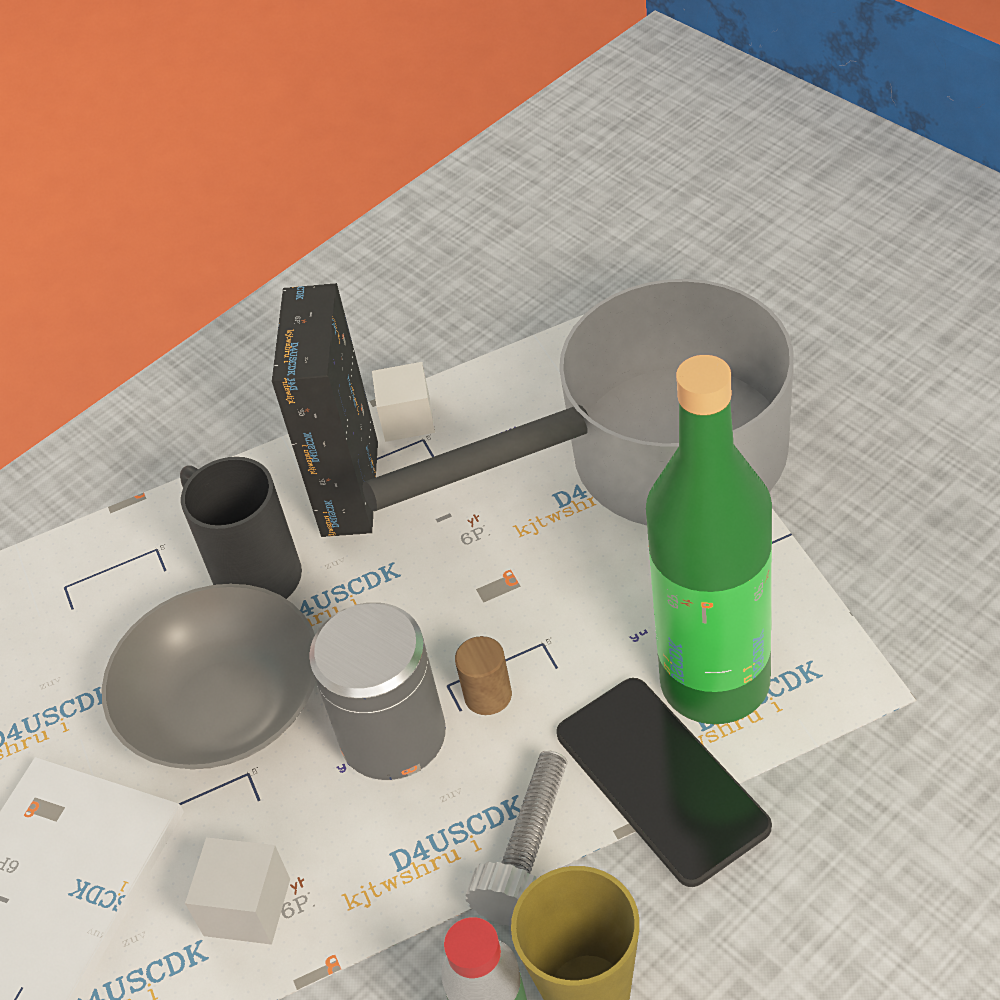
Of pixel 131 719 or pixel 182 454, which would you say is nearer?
pixel 131 719

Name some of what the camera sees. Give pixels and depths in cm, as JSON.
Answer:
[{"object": "cup", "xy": [577, 934], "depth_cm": 103.1}, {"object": "bolt", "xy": [521, 851], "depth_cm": 106.5}]

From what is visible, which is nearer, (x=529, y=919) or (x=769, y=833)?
(x=529, y=919)

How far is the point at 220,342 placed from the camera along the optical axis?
1.446 metres

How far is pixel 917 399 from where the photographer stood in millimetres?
1312

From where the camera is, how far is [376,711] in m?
1.078

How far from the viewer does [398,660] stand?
1.075 meters

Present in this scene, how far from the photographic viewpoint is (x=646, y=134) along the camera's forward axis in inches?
61.28

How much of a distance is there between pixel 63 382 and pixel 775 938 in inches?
61.69

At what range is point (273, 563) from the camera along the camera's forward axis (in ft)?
4.017

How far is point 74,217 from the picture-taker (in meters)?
2.567

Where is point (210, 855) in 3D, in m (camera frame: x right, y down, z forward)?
(-0.183, 0.225, 1.074)

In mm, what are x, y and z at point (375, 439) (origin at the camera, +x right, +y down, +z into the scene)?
(-98, -48, 1335)

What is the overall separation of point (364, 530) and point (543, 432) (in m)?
0.173

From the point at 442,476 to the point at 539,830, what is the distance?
0.252 meters

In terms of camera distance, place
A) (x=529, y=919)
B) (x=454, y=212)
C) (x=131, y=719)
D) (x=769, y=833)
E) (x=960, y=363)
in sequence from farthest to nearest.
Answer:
1. (x=454, y=212)
2. (x=960, y=363)
3. (x=131, y=719)
4. (x=769, y=833)
5. (x=529, y=919)

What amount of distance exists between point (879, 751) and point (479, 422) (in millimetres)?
419

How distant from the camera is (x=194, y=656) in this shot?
4.022ft
